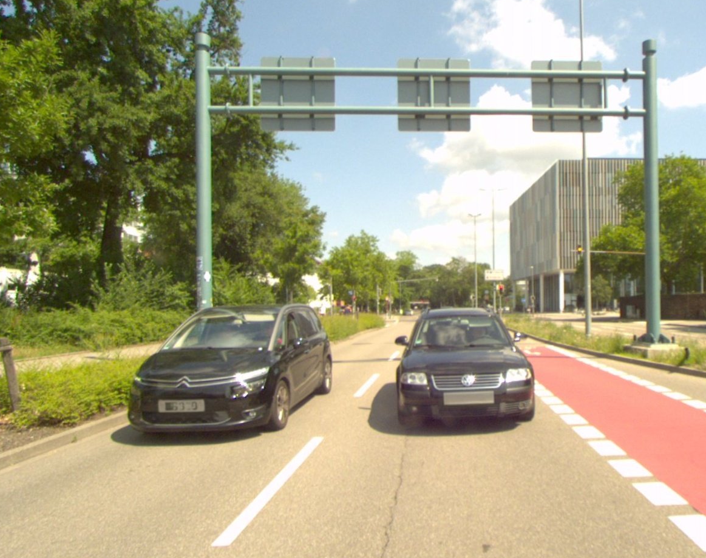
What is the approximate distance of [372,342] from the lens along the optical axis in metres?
24.4

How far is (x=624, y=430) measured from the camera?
6374mm

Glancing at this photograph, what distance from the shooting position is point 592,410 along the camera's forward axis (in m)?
7.65

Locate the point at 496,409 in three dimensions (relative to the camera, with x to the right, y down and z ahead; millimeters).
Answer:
(1632, 1470, 5949)

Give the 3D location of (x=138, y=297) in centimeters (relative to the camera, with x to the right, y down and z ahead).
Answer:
(-828, 83, 2352)

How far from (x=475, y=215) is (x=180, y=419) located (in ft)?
242

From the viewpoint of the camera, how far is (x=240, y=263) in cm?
3947

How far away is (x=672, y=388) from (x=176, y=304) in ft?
66.3

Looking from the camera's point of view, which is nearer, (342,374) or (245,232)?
(342,374)

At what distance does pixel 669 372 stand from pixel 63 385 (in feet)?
34.6

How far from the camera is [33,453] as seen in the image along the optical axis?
22.5 feet

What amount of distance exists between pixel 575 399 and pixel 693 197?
45.6 meters

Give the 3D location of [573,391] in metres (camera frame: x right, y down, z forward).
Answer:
(3.93, 2.00, 9.21)

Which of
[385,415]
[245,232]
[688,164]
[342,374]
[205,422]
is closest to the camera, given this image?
[205,422]

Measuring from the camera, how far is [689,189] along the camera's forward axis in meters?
44.8

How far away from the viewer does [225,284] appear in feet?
99.5

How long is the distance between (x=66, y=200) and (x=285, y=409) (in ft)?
65.4

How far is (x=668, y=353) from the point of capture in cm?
1141

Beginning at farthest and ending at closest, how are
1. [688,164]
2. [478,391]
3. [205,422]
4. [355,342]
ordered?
[688,164] → [355,342] → [205,422] → [478,391]

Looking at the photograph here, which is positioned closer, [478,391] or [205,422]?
[478,391]

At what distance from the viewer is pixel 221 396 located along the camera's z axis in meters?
6.50

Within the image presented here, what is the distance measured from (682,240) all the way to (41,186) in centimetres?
5167

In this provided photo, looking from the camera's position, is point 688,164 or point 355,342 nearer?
point 355,342
